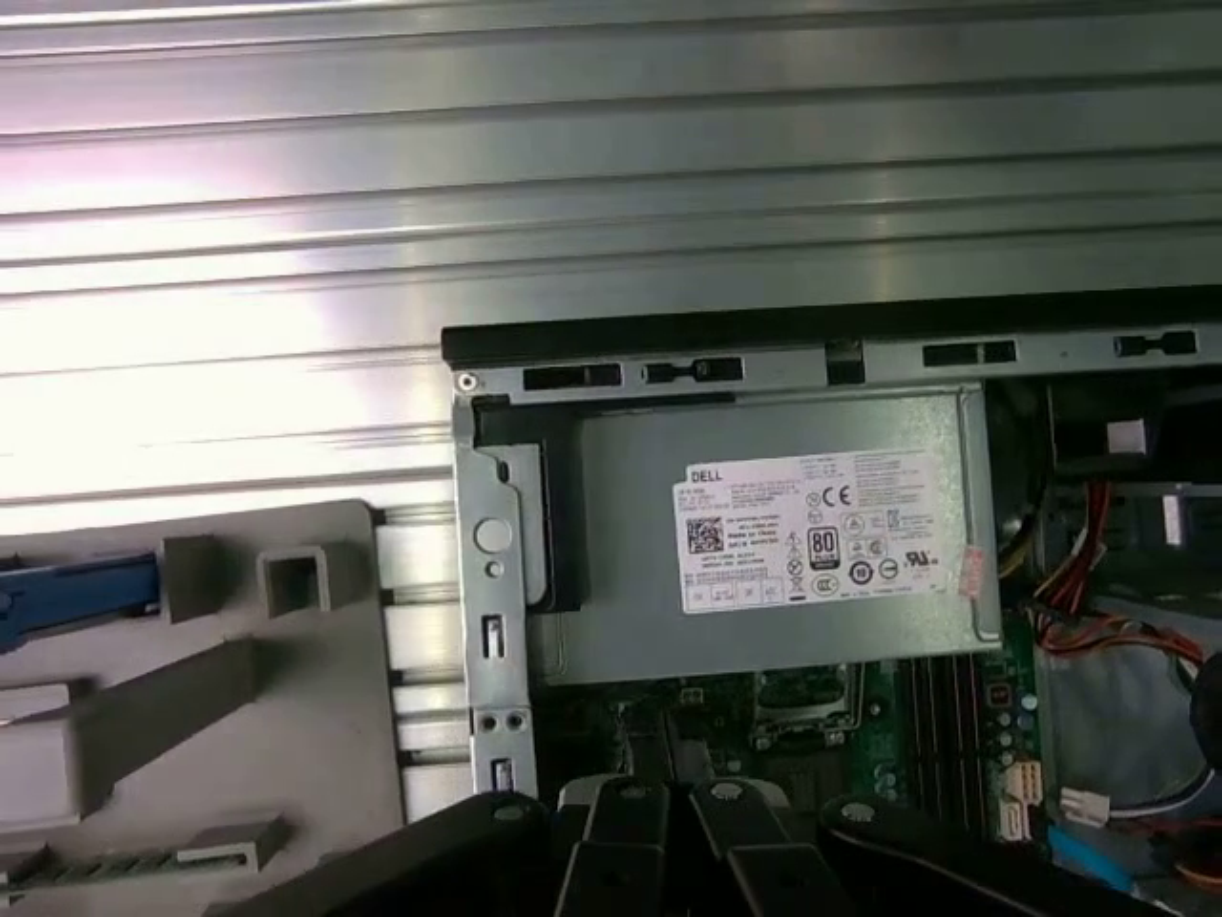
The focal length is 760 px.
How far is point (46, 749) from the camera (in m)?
0.222
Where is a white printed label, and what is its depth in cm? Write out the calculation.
Pixel: (837, 526)
Edge pixels: (678, 540), (933, 518)
Size in the image = sqrt((933 - 678)^2 + (540 - 518)^2) = 256 px
Real size: about 7.5 cm
Distance from the camera = focal length * real size / size in the image = 760 * 7.5 / 256 = 22.3 cm
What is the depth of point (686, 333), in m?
0.208
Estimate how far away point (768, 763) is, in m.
0.353
